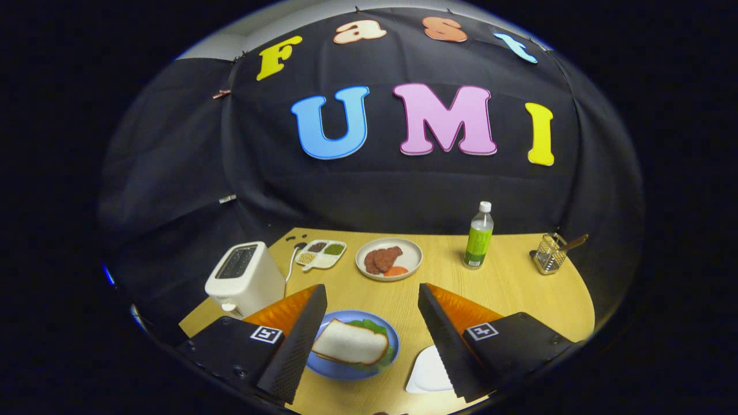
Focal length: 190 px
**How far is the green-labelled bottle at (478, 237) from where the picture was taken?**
The green-labelled bottle at (478, 237) appears at a camera distance of 16.7 inches.

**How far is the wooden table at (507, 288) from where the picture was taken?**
The wooden table at (507, 288) appears at a camera distance of 14.3 inches.

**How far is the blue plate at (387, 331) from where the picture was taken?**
The blue plate at (387, 331) appears at a camera distance of 11.9 inches.

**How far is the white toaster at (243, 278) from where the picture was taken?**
The white toaster at (243, 278) appears at a camera distance of 11.0 inches.

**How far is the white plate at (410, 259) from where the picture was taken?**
The white plate at (410, 259) appears at a camera distance of 21.7 inches.

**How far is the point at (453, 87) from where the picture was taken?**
The point at (453, 87) appears at a camera distance of 18.4 inches.

